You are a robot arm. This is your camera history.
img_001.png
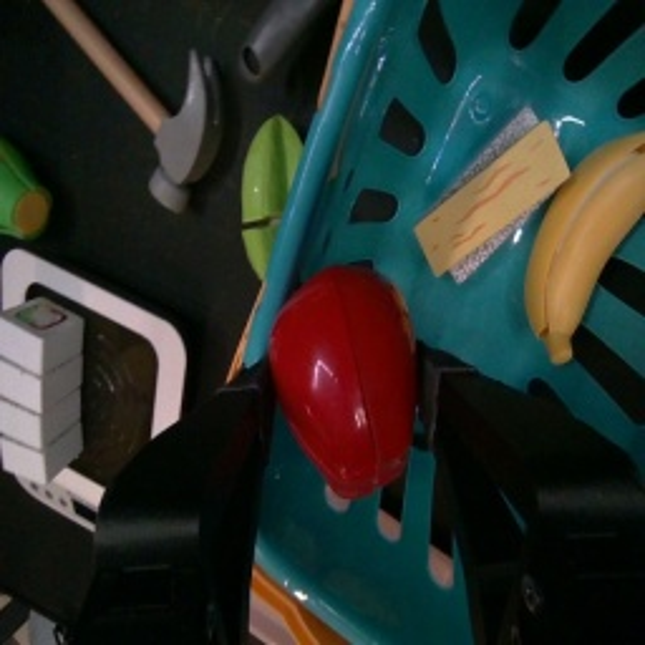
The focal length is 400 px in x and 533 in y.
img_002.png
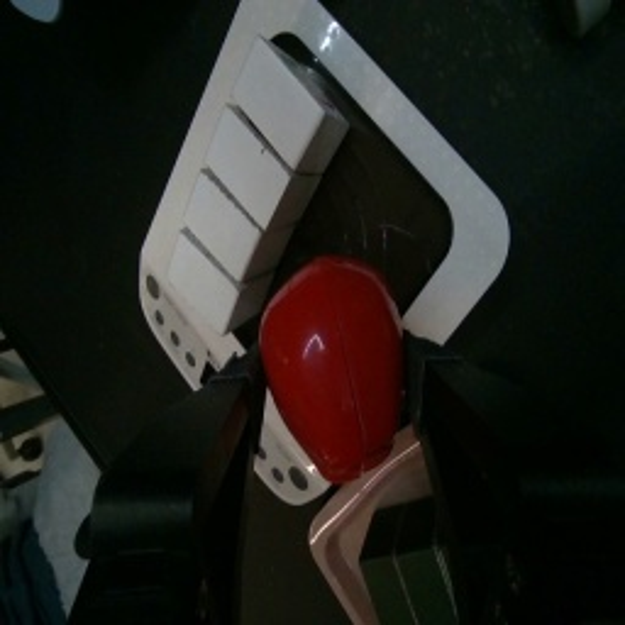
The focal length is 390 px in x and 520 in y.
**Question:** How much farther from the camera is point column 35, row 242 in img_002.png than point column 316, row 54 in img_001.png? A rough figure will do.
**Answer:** 98 mm

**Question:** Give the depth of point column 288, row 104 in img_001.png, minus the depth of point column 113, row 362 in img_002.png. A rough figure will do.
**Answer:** -70 mm

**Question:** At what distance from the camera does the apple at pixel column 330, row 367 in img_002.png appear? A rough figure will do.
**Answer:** 113 mm

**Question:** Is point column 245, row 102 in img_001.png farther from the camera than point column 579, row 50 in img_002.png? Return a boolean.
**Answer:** true

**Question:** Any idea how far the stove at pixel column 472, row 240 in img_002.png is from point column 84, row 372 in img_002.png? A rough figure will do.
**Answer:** 326 mm

